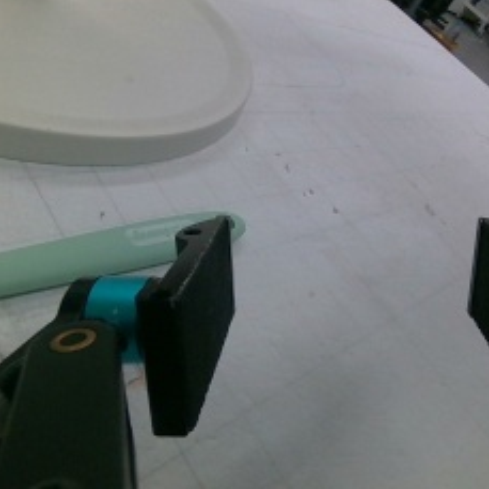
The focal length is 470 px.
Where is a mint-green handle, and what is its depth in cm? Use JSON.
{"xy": [129, 248], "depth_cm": 13.6}
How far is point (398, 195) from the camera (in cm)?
25.8
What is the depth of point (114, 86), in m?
0.177
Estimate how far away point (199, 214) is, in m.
0.165
